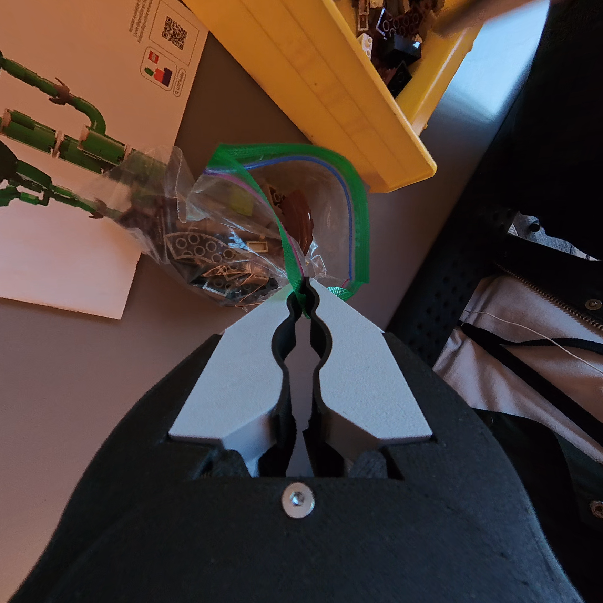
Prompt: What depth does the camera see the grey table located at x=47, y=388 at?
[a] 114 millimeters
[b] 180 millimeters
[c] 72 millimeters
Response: [b]

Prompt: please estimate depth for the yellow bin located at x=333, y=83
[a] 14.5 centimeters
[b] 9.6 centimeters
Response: [a]

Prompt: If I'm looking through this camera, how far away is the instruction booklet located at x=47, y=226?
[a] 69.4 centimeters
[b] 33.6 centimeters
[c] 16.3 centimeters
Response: [c]

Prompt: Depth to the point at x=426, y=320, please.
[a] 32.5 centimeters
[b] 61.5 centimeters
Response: [a]

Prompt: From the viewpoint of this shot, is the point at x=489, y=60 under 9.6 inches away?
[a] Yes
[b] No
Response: [b]

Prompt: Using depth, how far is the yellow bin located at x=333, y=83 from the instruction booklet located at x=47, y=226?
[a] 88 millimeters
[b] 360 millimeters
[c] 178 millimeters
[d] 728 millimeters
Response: [c]

